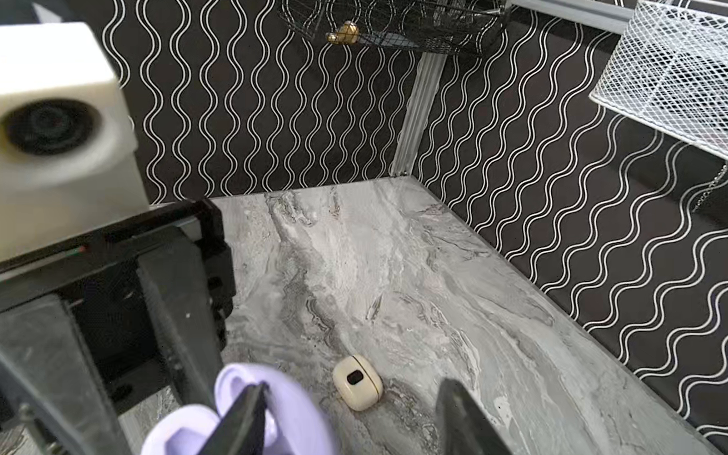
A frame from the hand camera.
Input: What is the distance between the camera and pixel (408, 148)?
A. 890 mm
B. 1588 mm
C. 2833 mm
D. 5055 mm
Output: A
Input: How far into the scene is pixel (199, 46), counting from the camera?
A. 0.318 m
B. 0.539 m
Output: B
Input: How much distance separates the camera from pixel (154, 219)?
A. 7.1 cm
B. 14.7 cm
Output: B
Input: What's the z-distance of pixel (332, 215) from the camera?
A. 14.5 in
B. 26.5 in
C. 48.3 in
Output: B
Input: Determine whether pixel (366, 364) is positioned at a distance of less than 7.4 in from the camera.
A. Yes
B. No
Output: B
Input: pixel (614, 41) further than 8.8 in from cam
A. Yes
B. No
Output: A
